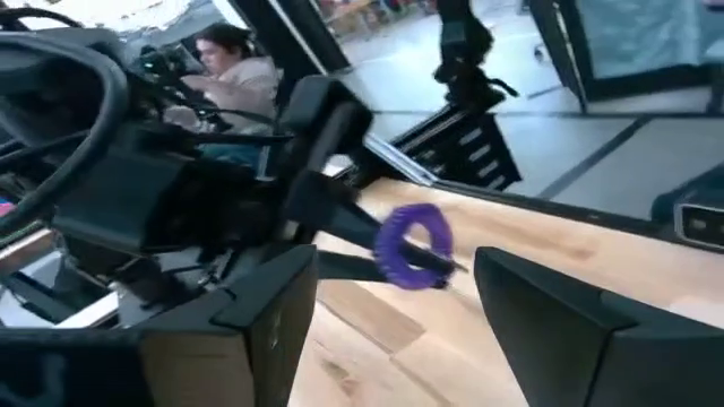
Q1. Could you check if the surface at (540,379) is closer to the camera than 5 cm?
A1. Nope

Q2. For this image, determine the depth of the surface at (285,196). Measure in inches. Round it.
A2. The camera is 9 in from the surface at (285,196).

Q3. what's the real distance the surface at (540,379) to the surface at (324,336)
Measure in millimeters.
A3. I get 368 mm.

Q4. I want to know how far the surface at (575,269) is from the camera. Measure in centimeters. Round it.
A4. 37 cm or so.

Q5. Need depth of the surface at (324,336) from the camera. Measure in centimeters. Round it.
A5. Approximately 42 cm.

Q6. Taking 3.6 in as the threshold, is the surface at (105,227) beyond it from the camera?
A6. Yep

